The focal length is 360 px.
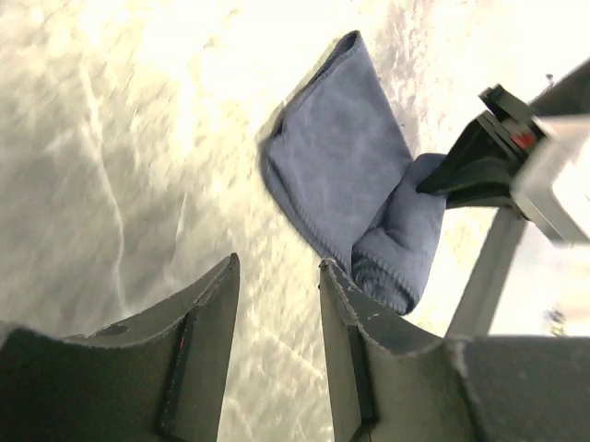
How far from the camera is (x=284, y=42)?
23.7cm

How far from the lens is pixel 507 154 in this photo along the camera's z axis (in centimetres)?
22.8

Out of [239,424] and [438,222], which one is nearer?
[239,424]

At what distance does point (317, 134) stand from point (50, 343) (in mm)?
238

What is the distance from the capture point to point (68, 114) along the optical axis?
0.153 m

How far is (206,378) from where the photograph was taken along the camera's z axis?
9.6cm

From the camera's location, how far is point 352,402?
69mm

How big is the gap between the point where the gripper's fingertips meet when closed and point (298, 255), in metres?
0.106

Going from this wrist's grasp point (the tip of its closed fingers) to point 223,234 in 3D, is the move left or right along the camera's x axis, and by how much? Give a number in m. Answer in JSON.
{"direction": "left", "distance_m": 0.035}

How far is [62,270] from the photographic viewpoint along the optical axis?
154mm

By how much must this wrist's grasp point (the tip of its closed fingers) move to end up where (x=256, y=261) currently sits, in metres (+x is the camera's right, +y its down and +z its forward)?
(-0.017, 0.007, 0.079)

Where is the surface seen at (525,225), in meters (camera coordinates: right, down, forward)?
(0.435, 0.003, 0.669)

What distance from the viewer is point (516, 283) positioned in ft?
2.115

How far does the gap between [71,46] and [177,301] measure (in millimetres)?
128

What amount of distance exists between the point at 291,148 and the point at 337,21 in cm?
11.3

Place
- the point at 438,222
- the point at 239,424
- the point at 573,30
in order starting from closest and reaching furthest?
the point at 239,424 < the point at 438,222 < the point at 573,30

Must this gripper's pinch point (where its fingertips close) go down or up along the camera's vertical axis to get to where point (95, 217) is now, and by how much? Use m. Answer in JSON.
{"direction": "up", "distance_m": 0.020}

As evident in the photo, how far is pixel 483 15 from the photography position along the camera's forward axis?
0.485 meters

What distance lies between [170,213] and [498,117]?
9.47 inches

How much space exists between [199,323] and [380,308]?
0.152 ft

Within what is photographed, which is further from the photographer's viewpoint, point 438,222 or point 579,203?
point 438,222

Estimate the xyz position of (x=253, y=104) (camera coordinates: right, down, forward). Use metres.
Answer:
(-0.025, -0.073, 0.221)

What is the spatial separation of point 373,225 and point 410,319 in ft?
0.460

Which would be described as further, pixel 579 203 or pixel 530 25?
pixel 530 25

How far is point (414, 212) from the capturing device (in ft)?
0.955

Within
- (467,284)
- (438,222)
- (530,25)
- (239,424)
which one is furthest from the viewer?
(530,25)

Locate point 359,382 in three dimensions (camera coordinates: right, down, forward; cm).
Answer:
(1.1, 2.8, 6.3)
